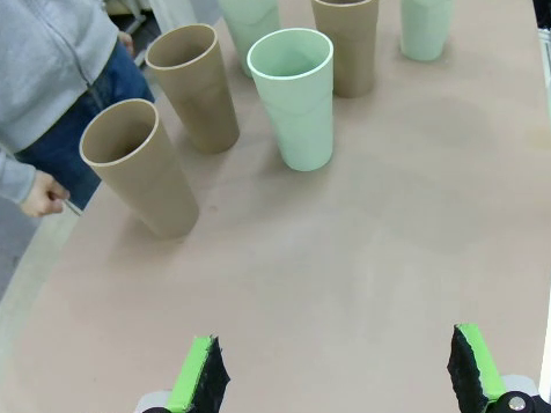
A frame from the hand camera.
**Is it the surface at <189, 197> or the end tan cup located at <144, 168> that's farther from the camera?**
The surface at <189, 197>.

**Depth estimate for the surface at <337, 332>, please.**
About 40.8 centimetres.

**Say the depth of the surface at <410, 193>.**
About 48.3 centimetres.

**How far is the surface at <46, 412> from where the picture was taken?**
About 40.2 centimetres.

